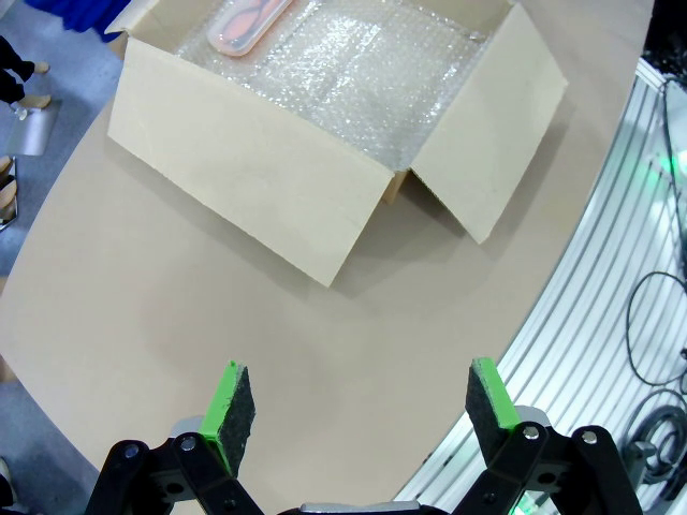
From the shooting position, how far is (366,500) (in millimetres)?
382

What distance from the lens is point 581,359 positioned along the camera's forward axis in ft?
1.726

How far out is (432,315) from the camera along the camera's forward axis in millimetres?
399

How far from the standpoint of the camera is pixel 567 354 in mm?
528

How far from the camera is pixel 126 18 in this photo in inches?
13.86

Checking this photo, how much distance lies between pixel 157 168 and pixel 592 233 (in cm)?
63.4

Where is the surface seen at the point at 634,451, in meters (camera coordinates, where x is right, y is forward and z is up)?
(0.485, 0.461, -0.313)

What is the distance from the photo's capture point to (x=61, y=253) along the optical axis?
1.385ft

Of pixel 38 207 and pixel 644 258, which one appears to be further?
pixel 38 207

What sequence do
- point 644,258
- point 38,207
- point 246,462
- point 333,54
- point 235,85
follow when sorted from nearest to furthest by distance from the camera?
point 235,85 < point 246,462 < point 333,54 < point 644,258 < point 38,207

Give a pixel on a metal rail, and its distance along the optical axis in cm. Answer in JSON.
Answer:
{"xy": [601, 280], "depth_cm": 53.7}

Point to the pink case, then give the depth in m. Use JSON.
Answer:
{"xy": [248, 24], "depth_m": 0.410}

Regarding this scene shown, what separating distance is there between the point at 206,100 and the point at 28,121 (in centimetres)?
202.5

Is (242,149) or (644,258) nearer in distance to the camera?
(242,149)

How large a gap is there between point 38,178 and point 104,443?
1.733 meters

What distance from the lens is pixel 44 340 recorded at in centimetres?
41.3

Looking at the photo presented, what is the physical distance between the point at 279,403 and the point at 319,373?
55mm

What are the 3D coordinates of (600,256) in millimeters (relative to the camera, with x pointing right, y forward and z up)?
(420, 540, 11)

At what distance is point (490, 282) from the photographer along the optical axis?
40.0 cm
